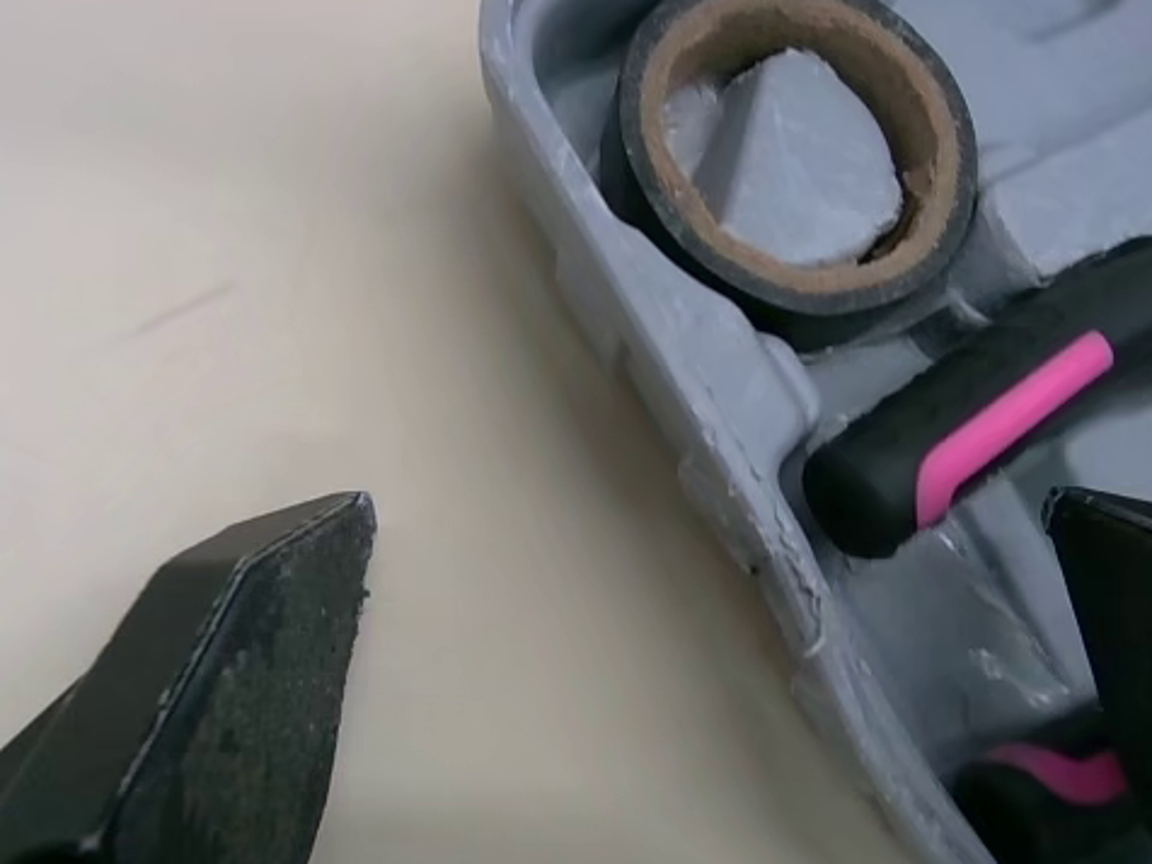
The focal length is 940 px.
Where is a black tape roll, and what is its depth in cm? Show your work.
Location: (729, 20)
Edge pixels: (640, 25), (948, 263)
Span in pixels = √((948 − 640)² + (263 − 25)²) = 389 px
True span ≈ 4.4 cm
Depth = focal length × true span / span in pixels = 940 × 4.4 / 389 = 10.6 cm
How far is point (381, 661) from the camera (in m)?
0.103
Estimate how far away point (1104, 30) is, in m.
0.132
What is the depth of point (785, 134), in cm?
10.7
